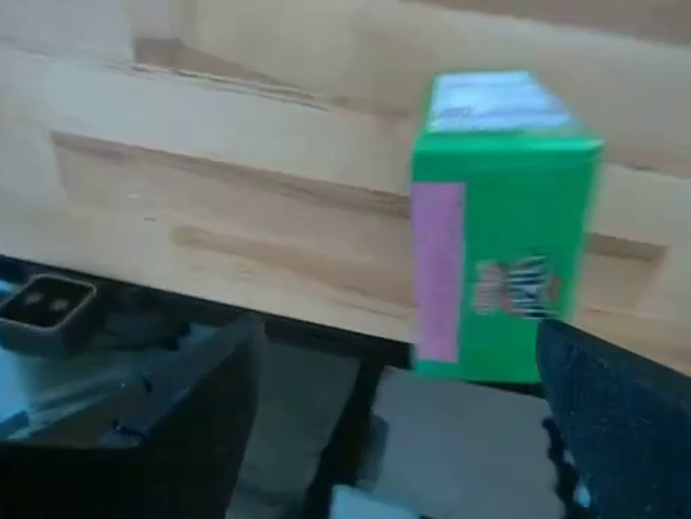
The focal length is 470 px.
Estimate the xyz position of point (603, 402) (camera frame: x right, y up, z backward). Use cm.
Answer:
(4.5, -2.5, -7.9)

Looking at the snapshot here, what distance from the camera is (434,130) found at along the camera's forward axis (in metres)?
0.112

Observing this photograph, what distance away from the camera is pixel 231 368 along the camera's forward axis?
0.085 meters

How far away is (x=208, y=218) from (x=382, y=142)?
113mm

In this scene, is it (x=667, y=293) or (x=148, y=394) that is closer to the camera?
(x=148, y=394)

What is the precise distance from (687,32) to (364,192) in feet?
0.496

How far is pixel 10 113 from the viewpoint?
269mm

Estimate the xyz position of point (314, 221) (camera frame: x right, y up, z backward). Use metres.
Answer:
(-0.017, 0.021, -0.259)

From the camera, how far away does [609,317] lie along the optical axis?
0.813 feet

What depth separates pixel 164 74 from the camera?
0.237 metres

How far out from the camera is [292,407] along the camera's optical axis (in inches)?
11.94

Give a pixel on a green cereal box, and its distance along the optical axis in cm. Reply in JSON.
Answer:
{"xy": [503, 231], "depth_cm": 10.9}

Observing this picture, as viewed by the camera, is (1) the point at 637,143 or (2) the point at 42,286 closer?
(1) the point at 637,143

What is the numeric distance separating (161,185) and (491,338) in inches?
8.45

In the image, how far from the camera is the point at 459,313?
0.121 metres

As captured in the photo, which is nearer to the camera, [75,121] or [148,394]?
[148,394]

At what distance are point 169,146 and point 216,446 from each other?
0.696 feet

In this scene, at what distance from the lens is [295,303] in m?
0.291
